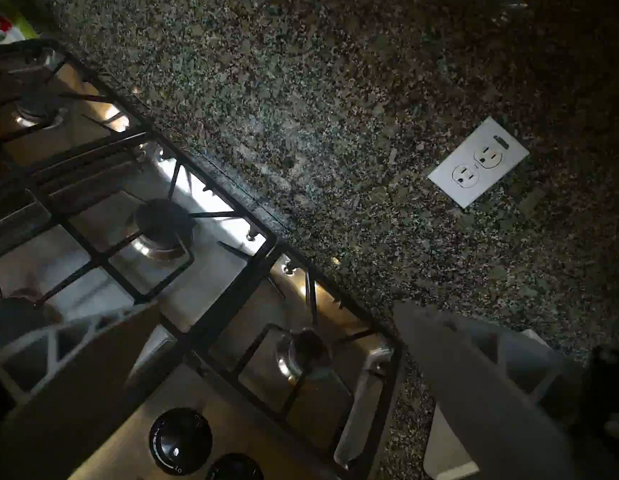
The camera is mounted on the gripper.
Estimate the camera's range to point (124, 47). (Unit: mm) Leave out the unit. 581
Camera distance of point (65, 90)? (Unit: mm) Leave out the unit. 532
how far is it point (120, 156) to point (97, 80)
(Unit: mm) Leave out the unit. 187
